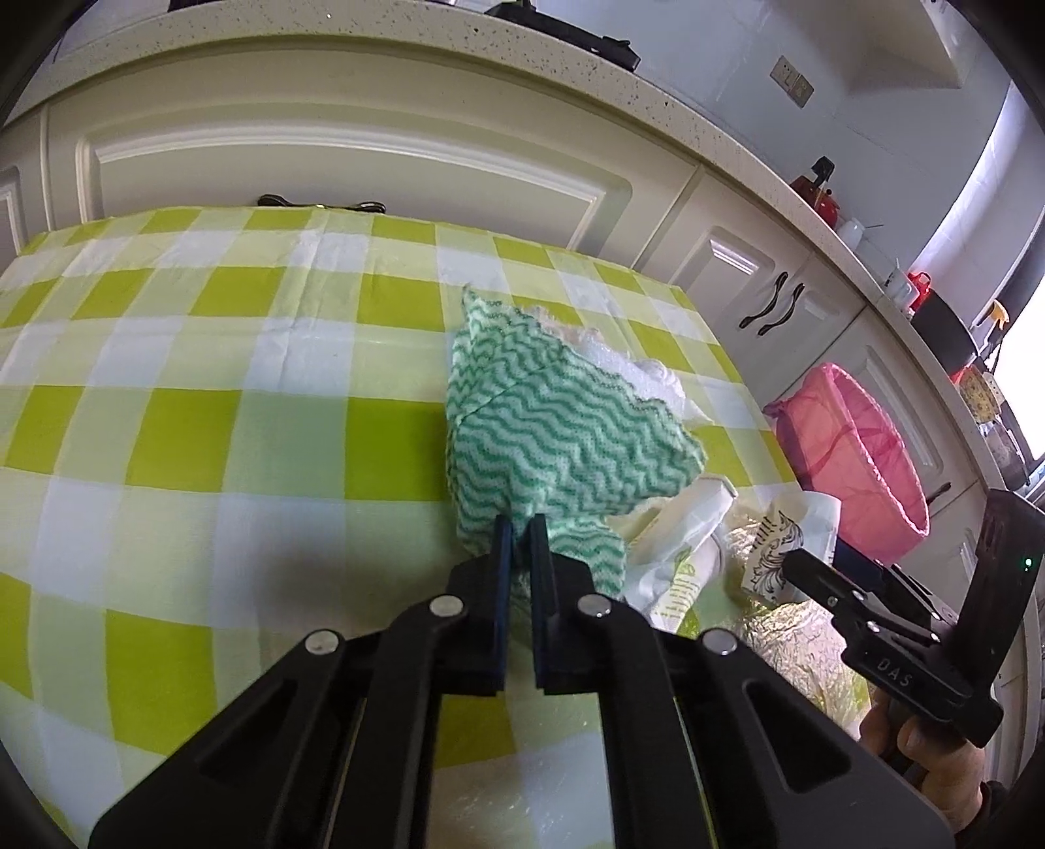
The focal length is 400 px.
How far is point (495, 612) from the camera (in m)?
0.078
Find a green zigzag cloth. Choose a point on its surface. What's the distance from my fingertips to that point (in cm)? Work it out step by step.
Where the fingertips would meet: pixel (519, 535), depth ≈ 13.1 cm
Green zigzag cloth: pixel (549, 434), depth ≈ 13.7 cm
Forward = object depth - fingertip depth = 13.7 - 13.1 = 0.6 cm
Right of the fingertips ≈ 1.0 cm
Down from the fingertips ≈ -3.3 cm
Total distance = √(forward² + right² + down²) = √(0.6² + 1.0² + (-3.3)²) = 3.5 cm
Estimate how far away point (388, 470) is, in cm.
17.8
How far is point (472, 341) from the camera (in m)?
0.154
